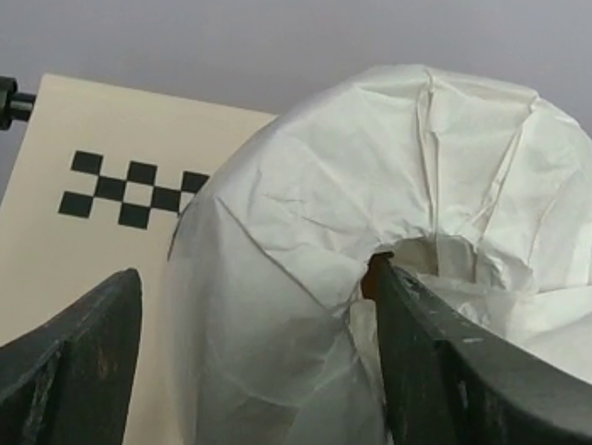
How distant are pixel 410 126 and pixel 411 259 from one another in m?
0.028

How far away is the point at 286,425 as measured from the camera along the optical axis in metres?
0.130

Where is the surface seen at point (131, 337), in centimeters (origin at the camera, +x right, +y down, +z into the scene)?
(-3.4, 2.4, 13.7)

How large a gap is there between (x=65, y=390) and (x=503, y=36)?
426mm

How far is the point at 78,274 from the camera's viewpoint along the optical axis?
0.256m

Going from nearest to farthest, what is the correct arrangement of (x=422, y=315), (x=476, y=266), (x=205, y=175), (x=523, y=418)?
(x=523, y=418) < (x=422, y=315) < (x=476, y=266) < (x=205, y=175)

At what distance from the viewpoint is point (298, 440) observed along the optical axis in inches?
5.13

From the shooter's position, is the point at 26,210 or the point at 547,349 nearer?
the point at 547,349

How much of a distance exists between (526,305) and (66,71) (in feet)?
1.469

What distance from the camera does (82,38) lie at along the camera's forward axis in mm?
477

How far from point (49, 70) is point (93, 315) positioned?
1.438 ft

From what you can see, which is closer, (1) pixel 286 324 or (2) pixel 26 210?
(1) pixel 286 324

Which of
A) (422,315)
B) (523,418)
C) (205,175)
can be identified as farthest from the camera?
(205,175)

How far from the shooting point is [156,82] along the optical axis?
500mm

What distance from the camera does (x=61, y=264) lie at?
256mm

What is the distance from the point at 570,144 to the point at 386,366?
62mm

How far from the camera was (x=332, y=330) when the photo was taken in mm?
128

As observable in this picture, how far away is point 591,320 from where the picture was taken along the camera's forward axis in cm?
14.0

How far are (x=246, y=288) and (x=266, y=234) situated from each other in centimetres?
1.1

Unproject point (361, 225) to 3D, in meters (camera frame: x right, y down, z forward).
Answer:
(0.013, 0.001, 0.130)

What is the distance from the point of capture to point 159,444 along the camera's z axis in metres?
0.224

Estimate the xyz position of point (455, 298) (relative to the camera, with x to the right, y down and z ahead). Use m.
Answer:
(0.031, 0.015, 0.131)

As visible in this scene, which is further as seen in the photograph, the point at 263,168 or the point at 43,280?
the point at 43,280
